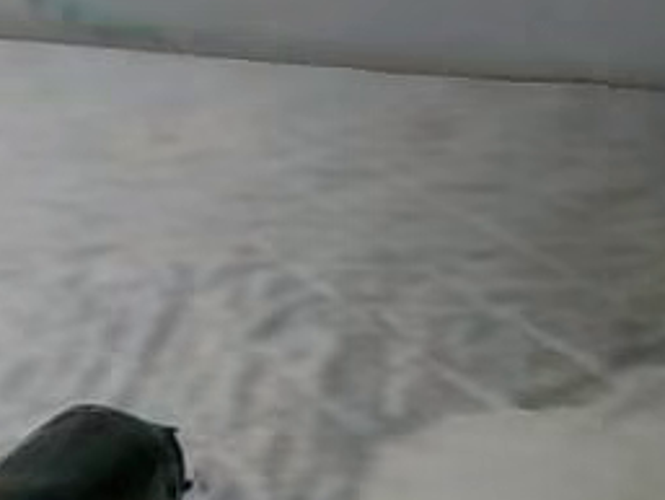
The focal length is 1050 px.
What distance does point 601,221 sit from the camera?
978mm

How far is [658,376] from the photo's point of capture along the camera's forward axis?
77.2 cm

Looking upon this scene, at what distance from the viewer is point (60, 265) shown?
36.46 inches

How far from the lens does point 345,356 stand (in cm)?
80.5

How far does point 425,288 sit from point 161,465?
79.3 centimetres

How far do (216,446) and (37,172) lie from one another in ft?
1.533

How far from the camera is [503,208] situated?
1.002 m

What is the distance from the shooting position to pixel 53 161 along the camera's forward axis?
110.2 centimetres

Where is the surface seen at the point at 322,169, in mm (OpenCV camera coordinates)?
(-8, -77, 1079)

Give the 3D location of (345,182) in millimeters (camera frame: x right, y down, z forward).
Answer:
(15, -64, 1055)

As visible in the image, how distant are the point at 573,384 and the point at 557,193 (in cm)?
30.7

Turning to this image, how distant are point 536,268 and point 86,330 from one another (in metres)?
0.375

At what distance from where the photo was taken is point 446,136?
45.27 inches

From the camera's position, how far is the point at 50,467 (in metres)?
0.083

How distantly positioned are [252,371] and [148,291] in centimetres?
14.5

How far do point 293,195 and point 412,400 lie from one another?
333mm

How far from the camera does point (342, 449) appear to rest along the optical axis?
2.339 ft

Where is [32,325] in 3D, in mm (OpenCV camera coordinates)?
(-231, 61, 851)
